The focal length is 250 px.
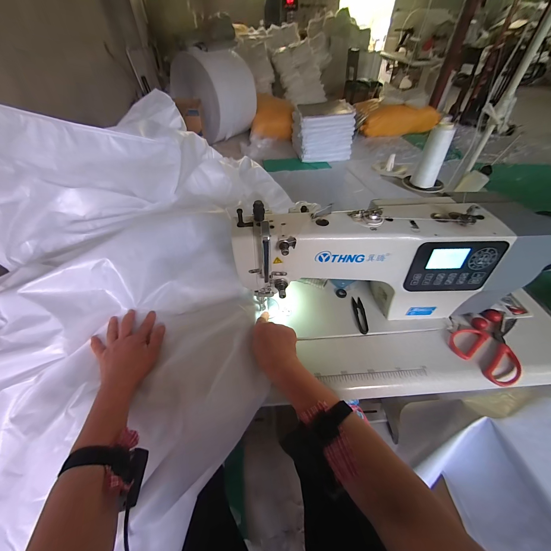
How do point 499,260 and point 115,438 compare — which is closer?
point 115,438

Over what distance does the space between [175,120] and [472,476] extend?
177.8cm

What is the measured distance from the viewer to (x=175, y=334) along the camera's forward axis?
1.685 feet

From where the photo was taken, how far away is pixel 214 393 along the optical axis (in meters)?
0.425

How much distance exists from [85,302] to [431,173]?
97.1 centimetres

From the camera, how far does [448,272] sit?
1.439ft

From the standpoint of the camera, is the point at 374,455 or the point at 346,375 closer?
the point at 374,455

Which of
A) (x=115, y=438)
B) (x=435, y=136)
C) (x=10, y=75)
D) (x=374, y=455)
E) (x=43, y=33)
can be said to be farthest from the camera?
(x=43, y=33)

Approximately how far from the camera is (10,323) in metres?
0.458

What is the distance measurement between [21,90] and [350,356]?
6.635 feet

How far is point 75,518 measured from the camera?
27.0 cm

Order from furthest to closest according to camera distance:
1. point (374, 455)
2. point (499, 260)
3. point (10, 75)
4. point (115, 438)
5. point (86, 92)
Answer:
point (86, 92)
point (10, 75)
point (499, 260)
point (115, 438)
point (374, 455)

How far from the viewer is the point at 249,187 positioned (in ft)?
4.092

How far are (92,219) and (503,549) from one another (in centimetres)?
142.5

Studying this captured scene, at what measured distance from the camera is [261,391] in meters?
0.442

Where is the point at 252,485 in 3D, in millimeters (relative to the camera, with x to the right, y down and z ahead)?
(-89, 807, 950)

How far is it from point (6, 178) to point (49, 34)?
1.635 meters

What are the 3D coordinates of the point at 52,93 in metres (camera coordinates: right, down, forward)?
(-1.370, -1.116, 1.520)

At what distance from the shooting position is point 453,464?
2.549 ft

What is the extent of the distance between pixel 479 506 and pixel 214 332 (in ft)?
2.949

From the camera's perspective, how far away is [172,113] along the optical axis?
119.3cm

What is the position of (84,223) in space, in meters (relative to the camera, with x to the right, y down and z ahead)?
(-0.539, -0.147, 0.700)

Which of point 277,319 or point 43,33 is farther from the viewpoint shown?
point 43,33
